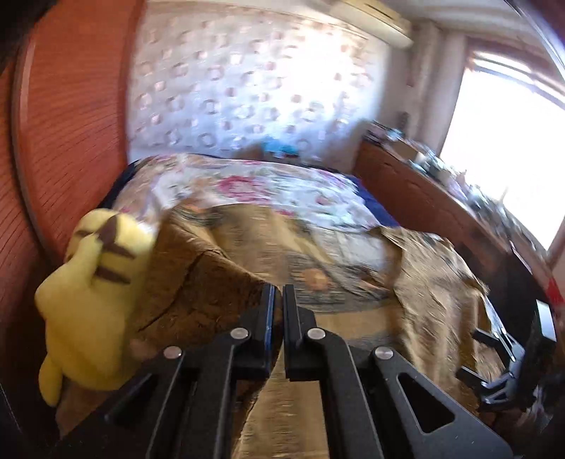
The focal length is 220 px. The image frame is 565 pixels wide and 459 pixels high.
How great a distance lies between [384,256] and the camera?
1.206 feet

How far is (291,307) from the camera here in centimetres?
9.9

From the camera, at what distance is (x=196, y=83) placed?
1.408 m

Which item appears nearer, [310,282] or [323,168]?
[310,282]

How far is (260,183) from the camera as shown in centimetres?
113.3

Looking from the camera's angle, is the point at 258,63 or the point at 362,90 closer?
the point at 258,63

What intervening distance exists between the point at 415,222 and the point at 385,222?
2.089 feet

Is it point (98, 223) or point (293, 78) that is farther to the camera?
point (293, 78)

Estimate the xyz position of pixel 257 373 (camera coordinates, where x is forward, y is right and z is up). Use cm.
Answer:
(6.5, -0.8, -4.8)

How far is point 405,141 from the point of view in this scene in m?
1.642

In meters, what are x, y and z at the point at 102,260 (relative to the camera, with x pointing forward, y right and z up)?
(0.309, -0.341, -0.049)

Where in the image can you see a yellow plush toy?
(91, 303)

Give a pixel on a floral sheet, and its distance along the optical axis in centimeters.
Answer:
(268, 187), 111.4 centimeters

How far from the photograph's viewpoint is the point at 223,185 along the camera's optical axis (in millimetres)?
1034

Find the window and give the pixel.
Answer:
(512,148)

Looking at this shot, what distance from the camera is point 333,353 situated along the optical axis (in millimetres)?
66

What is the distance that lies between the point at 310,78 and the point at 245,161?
1110 mm

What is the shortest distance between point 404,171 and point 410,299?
166.7 centimetres

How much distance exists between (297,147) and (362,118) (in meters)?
0.788

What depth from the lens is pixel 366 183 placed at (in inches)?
81.74
